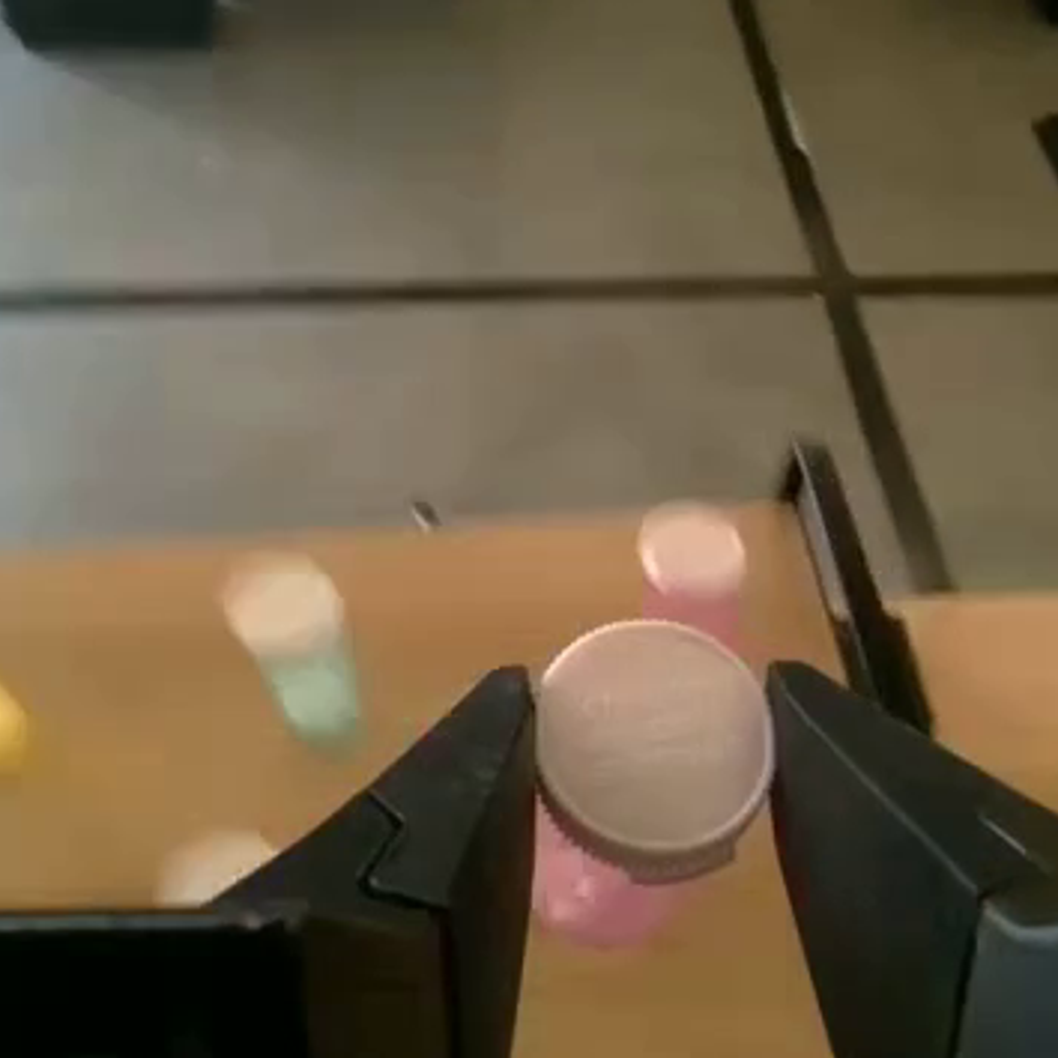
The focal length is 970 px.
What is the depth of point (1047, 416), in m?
1.793
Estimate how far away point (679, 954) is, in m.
0.257
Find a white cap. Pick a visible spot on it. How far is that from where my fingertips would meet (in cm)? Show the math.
Where the fingertips would meet: at (660, 704), depth ≈ 10.9 cm
White cap: at (656, 727), depth ≈ 9.8 cm
Forward = object depth - fingertip depth = 9.8 - 10.9 = -1.1 cm
Right of the fingertips ≈ -0.1 cm
Down from the fingertips ≈ 0.1 cm
Distance = sqrt(forward^2 + right^2 + down^2) = sqrt((-1.1)^2 + (-0.1)^2 + 0.1^2) = 1.1 cm
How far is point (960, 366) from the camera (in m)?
1.868
